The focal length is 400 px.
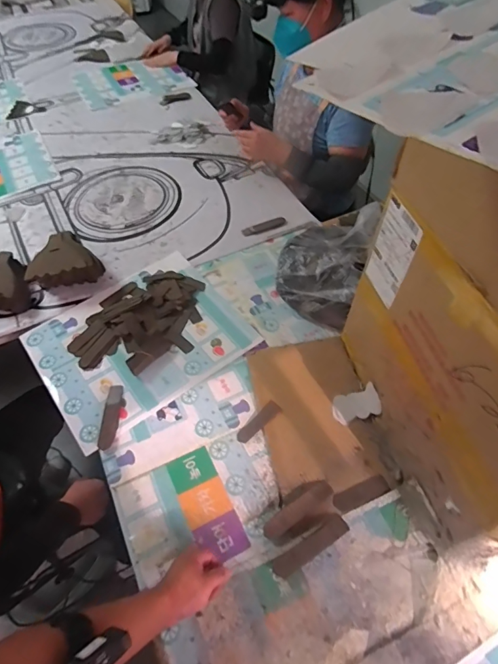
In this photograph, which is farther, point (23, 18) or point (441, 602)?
point (23, 18)

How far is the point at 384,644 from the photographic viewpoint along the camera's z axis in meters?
0.577

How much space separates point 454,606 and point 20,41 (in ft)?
9.006

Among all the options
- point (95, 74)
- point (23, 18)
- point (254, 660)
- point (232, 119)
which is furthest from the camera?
point (23, 18)

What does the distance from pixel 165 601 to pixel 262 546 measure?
0.668ft

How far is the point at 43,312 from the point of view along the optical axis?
0.980 meters

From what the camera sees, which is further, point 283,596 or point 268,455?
point 268,455

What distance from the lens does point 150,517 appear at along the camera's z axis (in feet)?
2.312

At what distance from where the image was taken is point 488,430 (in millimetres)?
509

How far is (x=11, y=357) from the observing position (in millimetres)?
1597

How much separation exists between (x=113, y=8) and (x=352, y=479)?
104.37 inches

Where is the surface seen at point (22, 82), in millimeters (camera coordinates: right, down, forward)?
(-961, -1054, 1729)

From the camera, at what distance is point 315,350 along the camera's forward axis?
2.955ft

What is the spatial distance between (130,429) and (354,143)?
98.8 cm

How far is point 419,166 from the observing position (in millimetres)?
558

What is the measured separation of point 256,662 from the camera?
1.886 feet

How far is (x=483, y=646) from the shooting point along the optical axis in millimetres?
558

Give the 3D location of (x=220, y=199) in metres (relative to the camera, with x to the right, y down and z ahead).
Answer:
(-0.088, -0.397, 1.227)

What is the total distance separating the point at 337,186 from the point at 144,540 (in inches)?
43.71

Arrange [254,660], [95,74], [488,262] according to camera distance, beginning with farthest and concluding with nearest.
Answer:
1. [95,74]
2. [254,660]
3. [488,262]

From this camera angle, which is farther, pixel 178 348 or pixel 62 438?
pixel 62 438

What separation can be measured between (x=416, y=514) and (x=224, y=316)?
1.863ft

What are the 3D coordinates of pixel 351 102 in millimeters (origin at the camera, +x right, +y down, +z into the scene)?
(76, -171, 308)
